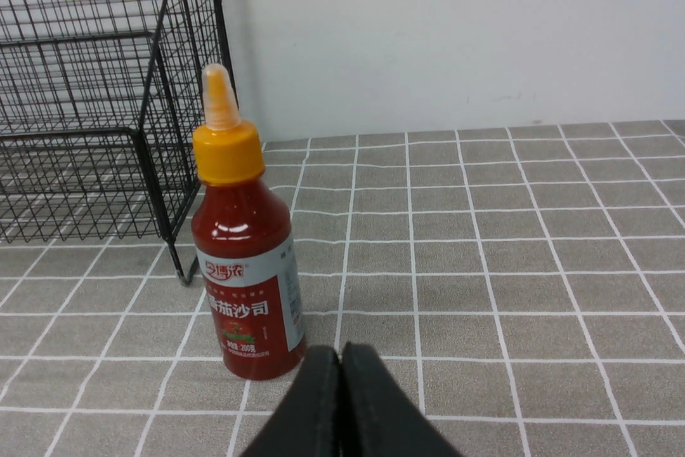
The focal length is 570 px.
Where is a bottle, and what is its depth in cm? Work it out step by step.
Position in the image: (242, 224)
Edge pixels: (191, 228), (289, 214)
Size in pixels = sqrt((289 - 191)**2 + (228 - 214)**2) = 99 px
Physical size ~ 4.9 cm
Depth = focal length * physical size / size in pixels = 570 * 4.9 / 99 = 28.2 cm
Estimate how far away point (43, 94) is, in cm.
58.7
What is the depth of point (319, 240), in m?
0.439
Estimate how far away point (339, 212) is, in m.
0.472
